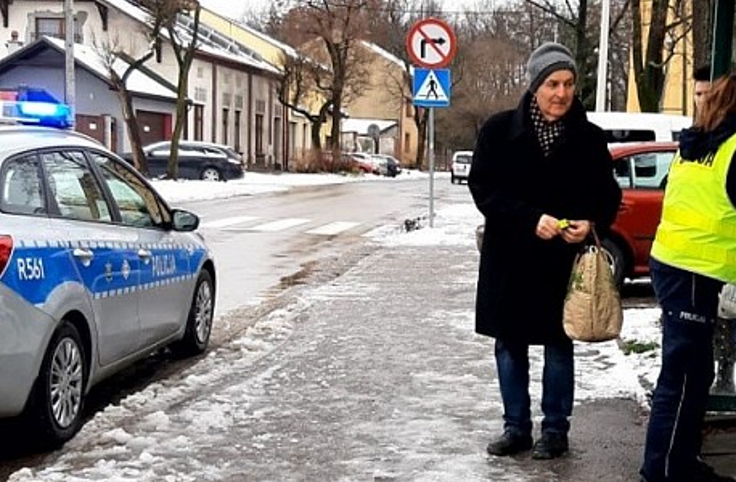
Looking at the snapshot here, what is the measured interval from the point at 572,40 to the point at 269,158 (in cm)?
3955

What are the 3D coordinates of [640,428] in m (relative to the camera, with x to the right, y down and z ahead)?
(1.53, 1.05, 6.35)

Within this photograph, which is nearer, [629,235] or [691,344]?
[691,344]

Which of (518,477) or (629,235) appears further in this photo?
(629,235)

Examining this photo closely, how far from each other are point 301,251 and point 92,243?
35.7ft

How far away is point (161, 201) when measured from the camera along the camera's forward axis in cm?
797

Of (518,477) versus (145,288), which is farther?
(145,288)

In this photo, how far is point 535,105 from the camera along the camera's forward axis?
218 inches

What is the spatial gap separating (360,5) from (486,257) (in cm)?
5545

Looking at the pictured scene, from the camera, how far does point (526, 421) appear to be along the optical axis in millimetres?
5786

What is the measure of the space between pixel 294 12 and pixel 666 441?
57.9m

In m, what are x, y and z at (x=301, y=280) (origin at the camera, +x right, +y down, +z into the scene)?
(-0.77, 0.46, 13.43)

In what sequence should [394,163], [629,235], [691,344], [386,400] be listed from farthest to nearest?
[394,163]
[629,235]
[386,400]
[691,344]

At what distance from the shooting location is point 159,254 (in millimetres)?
7516

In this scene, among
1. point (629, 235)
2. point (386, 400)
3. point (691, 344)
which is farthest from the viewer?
point (629, 235)

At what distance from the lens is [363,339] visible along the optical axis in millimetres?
9124

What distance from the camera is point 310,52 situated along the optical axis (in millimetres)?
65817

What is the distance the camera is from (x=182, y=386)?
729cm

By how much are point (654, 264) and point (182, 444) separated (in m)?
2.59

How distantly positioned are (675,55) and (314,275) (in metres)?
17.9

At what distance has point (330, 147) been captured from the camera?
2629 inches

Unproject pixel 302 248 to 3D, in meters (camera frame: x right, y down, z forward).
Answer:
(-1.00, 0.12, 17.80)

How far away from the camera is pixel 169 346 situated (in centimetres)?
819
